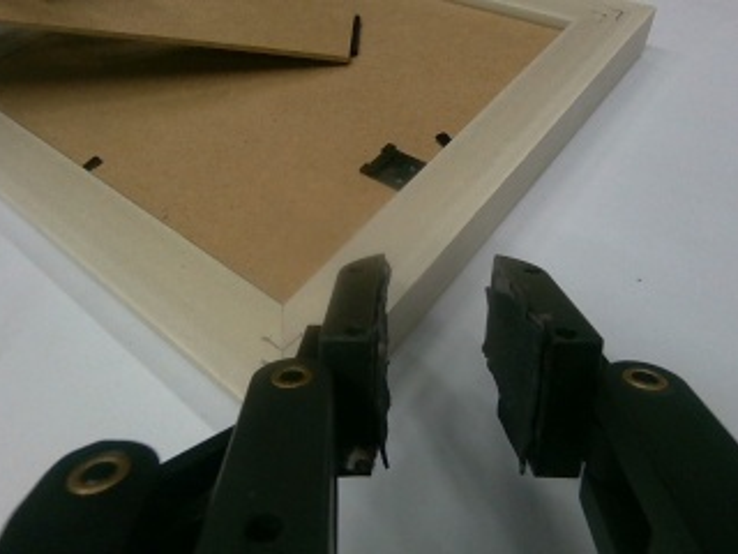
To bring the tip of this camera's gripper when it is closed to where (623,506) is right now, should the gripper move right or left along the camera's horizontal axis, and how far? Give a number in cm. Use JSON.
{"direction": "right", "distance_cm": 1.9}

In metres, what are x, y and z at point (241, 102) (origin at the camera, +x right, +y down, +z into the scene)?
(-0.048, -0.065, 0.188)

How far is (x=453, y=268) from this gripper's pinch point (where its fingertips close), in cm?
1.7

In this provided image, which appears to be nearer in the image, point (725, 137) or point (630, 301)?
point (630, 301)

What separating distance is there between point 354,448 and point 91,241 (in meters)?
0.100

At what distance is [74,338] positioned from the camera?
0.489 feet

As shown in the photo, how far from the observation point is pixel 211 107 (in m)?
0.190

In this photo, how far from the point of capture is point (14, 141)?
0.180 metres

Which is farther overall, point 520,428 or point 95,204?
point 95,204

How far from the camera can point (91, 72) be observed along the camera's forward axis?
8.56 inches

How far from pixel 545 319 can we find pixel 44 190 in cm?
15.9

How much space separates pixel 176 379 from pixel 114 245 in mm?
39

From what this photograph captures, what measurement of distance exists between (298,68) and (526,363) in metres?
0.162

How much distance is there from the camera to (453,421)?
0.391ft

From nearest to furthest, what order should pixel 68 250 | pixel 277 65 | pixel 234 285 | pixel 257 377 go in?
pixel 257 377
pixel 234 285
pixel 68 250
pixel 277 65

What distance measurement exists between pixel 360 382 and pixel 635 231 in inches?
4.39

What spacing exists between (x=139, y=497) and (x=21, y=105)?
0.215 meters

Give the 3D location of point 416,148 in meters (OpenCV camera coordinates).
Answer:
(0.015, -0.041, 0.161)

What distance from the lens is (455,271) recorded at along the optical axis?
125mm

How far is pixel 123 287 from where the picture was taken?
0.394 feet

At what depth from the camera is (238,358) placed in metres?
0.101

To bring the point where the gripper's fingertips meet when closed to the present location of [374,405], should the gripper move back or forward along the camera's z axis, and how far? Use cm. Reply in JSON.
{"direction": "back", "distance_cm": 3.8}

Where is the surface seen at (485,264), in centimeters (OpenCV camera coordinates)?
(3.1, -0.3, 13.2)

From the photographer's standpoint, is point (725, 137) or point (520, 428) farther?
point (725, 137)

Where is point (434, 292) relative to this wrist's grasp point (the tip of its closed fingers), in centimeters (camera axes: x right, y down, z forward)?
(0.2, -0.5, 0.6)

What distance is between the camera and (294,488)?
5.1 cm

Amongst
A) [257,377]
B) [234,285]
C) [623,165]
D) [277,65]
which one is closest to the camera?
[257,377]
